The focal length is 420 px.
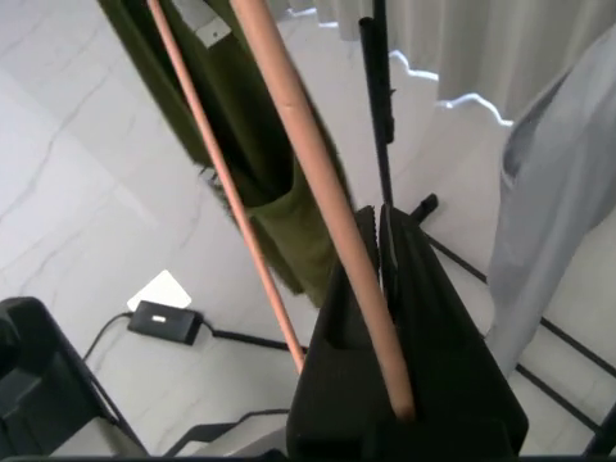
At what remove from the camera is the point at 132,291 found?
54.06 inches

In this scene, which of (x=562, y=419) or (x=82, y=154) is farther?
(x=82, y=154)

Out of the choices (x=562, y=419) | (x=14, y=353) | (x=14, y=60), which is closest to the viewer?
(x=14, y=353)

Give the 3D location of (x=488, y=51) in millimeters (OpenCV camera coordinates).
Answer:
(568, -565, 1251)

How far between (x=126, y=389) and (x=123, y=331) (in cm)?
17.7

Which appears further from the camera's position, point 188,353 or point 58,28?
point 58,28

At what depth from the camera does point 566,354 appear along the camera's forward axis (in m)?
0.999

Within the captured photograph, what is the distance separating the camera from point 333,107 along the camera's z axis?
160.9 cm

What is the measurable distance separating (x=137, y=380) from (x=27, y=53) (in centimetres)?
189.3

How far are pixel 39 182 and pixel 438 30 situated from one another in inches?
63.23

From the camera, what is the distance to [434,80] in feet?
5.109

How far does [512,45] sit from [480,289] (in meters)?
0.725

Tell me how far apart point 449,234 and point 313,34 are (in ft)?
3.739

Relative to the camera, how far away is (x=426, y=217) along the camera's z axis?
1291 mm

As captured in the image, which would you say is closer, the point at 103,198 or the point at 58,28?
the point at 103,198

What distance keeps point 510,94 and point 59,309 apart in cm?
161.5

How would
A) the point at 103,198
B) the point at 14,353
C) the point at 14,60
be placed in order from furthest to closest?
1. the point at 14,60
2. the point at 103,198
3. the point at 14,353

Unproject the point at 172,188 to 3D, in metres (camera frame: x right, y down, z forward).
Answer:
(-0.494, -0.160, 1.574)

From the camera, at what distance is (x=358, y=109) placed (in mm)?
1574

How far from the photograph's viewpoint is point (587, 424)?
91.5 centimetres

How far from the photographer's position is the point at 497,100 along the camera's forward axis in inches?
53.51

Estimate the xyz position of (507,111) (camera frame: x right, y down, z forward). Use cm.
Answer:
(67.4, -40.6, 133.8)

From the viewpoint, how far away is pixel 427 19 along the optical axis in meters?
1.353
